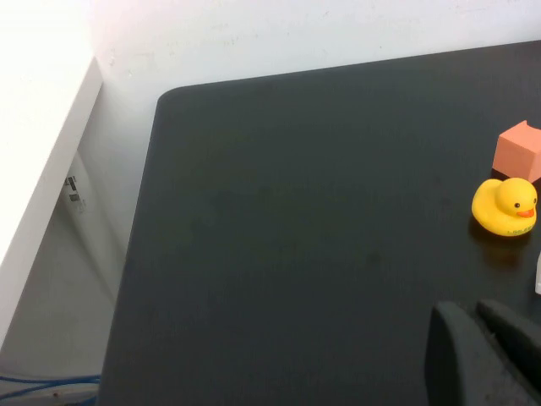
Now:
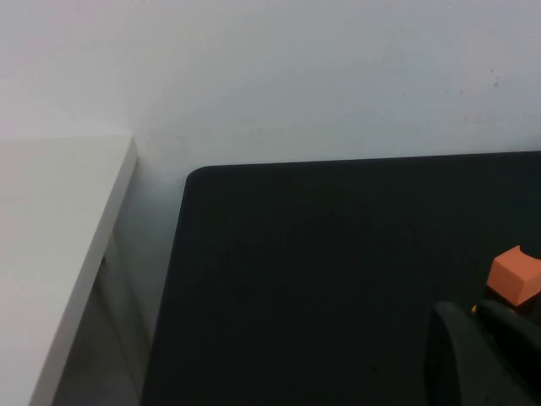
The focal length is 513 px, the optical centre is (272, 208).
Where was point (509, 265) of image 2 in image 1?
[516, 140]
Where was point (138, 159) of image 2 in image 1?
[102, 82]
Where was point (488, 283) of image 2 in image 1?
[493, 166]
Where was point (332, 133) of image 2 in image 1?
[313, 35]
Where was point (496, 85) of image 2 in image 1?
out of view
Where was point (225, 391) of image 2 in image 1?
[210, 293]
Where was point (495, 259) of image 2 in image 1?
[501, 135]
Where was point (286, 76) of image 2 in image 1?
out of view
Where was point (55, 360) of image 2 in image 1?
[16, 276]
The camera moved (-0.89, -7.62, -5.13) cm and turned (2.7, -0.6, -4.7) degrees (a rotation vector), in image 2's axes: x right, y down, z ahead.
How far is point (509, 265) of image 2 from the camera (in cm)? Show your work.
Same point in image 1: (516, 140)
Lens distortion: small
Corrected for the turn = (516, 140) rotated by (-2.7, 0.6, 4.7) degrees = (525, 185)
Shift in y = 185 − 265 = -80 px
Pixels from centre = 185 − 208 = -23 px
Depth = (focal length × move down − pixels from centre × move ahead) ÷ shift = (513 × (-7.62) − (-23) × (-5.13)) ÷ (-80) = (-3909.06 − 117.99) ÷ (-80) = -4027.05 ÷ (-80) = 50.3 cm
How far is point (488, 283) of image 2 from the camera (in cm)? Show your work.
Same point in image 1: (493, 166)
Lens distortion: small
Corrected for the turn = (493, 166) rotated by (-2.7, 0.6, 4.7) degrees = (501, 209)
Shift in y = 209 − 283 = -74 px
Pixels from centre = 209 − 208 = 1 px
Depth = (focal length × move down − pixels from centre × move ahead) ÷ shift = (513 × (-7.62) − 1 × (-5.13)) ÷ (-74) = (-3909.06 − (-5.13)) ÷ (-74) = -3903.93 ÷ (-74) = 52.8 cm
